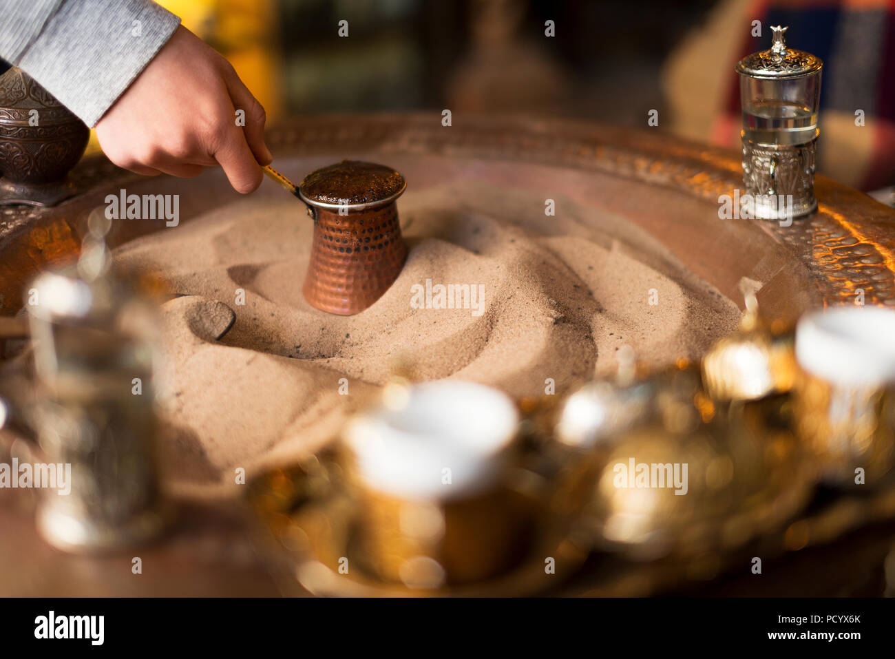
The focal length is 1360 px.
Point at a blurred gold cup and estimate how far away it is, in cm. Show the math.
Location: (438, 485)
Edge pixels: (430, 382), (445, 583)
Apparent span = sqrt((445 - 430)**2 + (583 - 382)**2) = 202 px
Actual span ~ 7.9 cm
Distance from the camera = focal length * actual span / apparent span = 1360 * 7.9 / 202 = 53.2 cm
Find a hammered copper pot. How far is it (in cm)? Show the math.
Location: (352, 235)
Edge pixels: (345, 315), (358, 160)
Apparent span = sqrt((358 - 345)**2 + (315 - 160)**2) = 156 px
Actual span ~ 9.1 cm
Distance from the camera = focal length * actual span / apparent span = 1360 * 9.1 / 156 = 79.3 cm
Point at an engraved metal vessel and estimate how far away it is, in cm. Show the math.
Location: (779, 128)
Edge pixels: (779, 26), (781, 217)
Apparent span = sqrt((781 - 779)**2 + (217 - 26)**2) = 191 px
Actual span ~ 11.2 cm
Distance from the camera = focal length * actual span / apparent span = 1360 * 11.2 / 191 = 79.7 cm
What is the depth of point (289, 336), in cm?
78.3
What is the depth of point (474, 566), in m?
0.541
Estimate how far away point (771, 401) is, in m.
0.617
